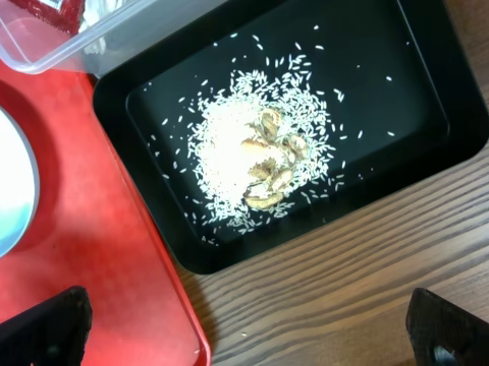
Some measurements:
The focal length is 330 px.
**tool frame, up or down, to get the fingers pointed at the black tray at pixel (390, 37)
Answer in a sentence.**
In the tool frame, pointing straight at the black tray at pixel (390, 37) requires the gripper to move up.

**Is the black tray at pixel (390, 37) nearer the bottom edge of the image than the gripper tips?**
No.

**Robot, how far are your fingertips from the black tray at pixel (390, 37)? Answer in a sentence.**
The distance from the fingertips to the black tray is 10.2 in.

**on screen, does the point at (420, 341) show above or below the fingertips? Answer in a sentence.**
The point at (420, 341) appears below the fingertips in the picture.

